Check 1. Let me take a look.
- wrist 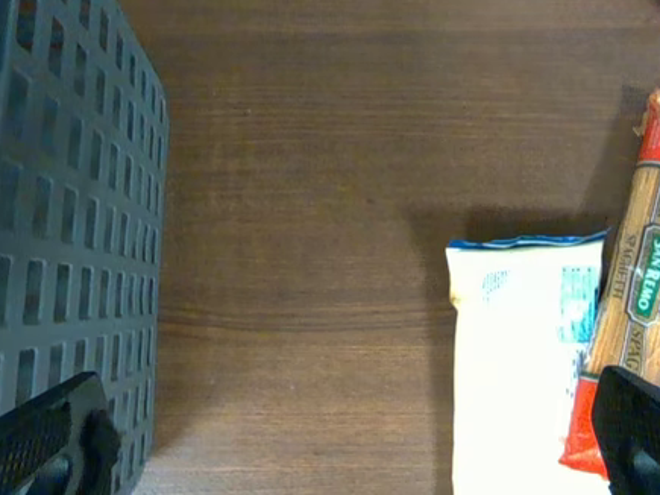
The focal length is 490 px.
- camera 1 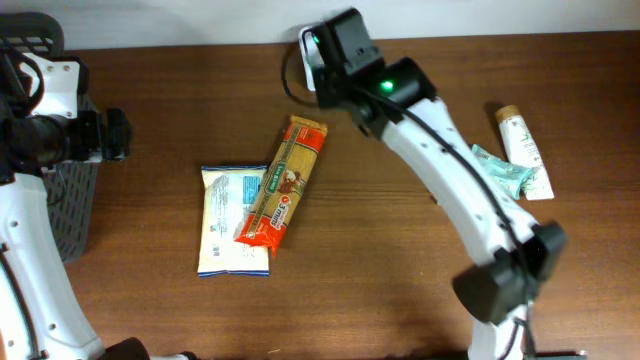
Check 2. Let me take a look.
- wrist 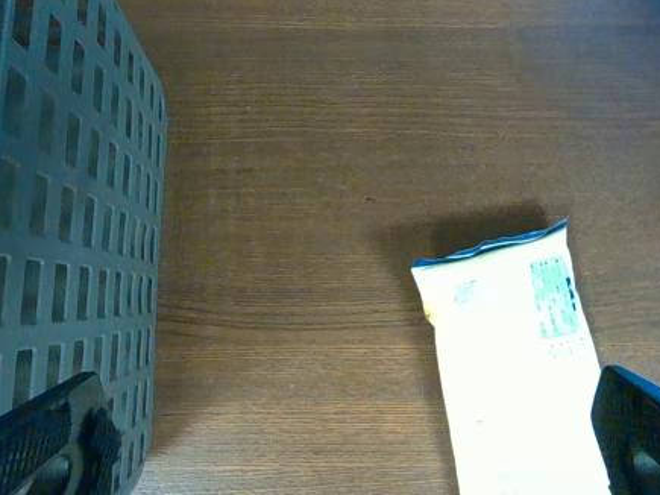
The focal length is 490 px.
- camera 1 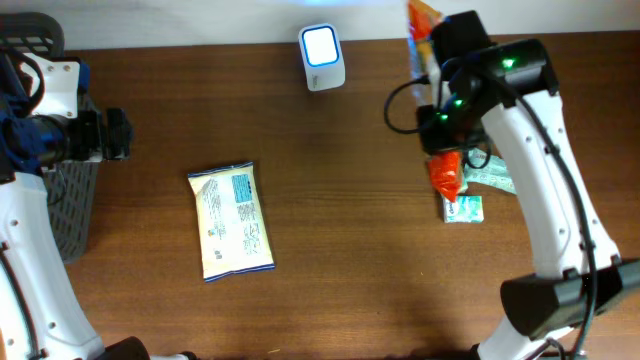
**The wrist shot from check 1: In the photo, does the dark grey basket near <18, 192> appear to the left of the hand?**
yes

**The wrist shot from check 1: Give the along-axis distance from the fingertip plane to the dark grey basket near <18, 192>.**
approx. 4.4 in

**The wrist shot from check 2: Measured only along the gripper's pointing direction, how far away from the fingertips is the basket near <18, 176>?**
approx. 4.5 in

